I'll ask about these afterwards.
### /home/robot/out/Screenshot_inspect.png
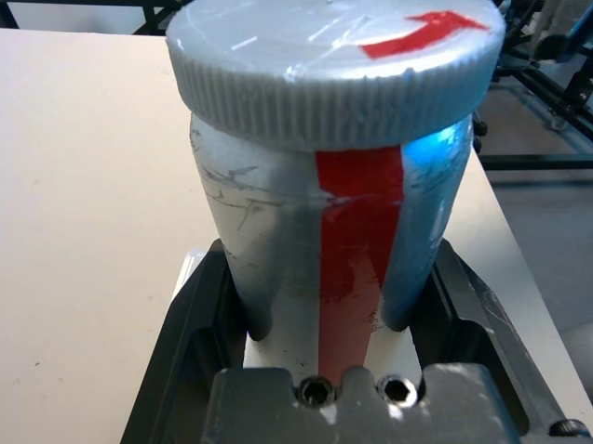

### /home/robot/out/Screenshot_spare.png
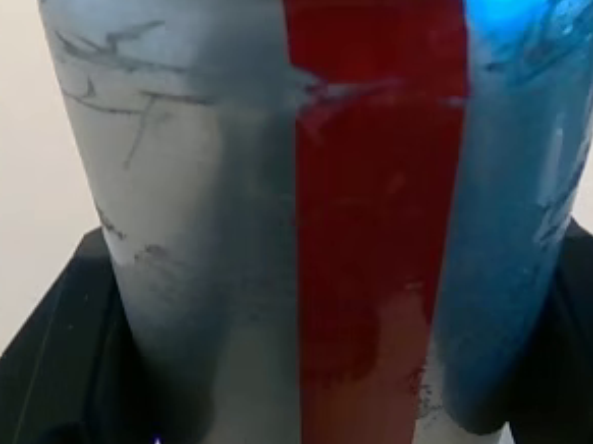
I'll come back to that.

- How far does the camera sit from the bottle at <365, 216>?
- It's 7.4 centimetres away.
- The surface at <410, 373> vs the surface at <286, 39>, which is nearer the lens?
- The surface at <286, 39> is the nearer one.
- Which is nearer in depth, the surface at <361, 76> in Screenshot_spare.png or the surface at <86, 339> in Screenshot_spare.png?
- The surface at <361, 76> in Screenshot_spare.png is in front.
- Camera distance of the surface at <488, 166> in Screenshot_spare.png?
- 7.3 centimetres or so.
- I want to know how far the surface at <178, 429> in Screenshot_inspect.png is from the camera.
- Approximately 6.6 centimetres.
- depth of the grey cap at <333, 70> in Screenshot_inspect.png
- 4.7 centimetres or so.
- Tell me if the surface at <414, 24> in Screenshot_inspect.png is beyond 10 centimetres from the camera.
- no
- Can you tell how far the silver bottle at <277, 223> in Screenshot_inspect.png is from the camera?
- The silver bottle at <277, 223> in Screenshot_inspect.png sits about 6.4 centimetres away.
